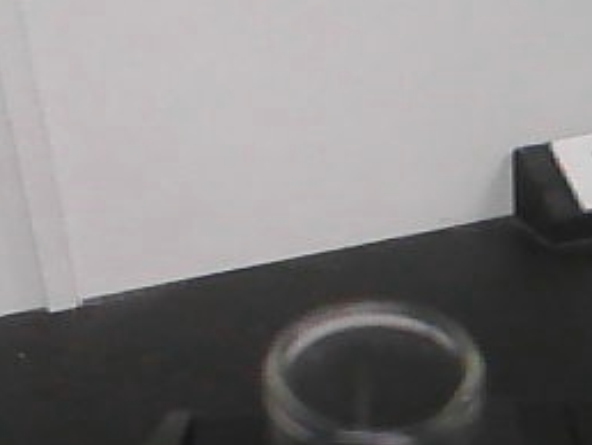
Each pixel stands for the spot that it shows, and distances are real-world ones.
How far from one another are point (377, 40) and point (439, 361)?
0.92 m

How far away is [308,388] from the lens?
0.331 feet

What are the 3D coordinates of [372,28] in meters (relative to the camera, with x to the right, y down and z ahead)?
(0.069, -0.172, 0.997)

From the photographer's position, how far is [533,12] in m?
1.03

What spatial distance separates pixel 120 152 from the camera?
97.6cm

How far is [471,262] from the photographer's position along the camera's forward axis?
39.43 inches

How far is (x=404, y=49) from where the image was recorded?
1011 millimetres

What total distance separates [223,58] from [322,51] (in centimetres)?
8.8

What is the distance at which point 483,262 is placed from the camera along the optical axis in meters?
1.00

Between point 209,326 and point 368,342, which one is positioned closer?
point 368,342

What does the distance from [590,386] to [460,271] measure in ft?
0.72

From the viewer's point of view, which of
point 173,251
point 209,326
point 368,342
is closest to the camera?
point 368,342

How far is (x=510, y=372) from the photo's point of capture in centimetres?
81.6

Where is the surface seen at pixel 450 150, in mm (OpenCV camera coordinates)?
(147, -68, 1057)

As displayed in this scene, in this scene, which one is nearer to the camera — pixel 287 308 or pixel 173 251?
pixel 287 308

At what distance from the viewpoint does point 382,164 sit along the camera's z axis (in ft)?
3.43

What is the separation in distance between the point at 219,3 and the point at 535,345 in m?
0.39

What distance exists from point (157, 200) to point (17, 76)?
15.8 centimetres

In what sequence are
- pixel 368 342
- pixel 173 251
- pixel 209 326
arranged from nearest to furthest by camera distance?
1. pixel 368 342
2. pixel 209 326
3. pixel 173 251

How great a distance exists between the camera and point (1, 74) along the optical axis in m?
0.93

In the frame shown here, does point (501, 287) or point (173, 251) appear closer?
point (501, 287)

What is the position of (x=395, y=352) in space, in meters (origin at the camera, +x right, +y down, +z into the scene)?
(0.009, 0.012, 0.104)

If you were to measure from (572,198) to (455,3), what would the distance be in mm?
208
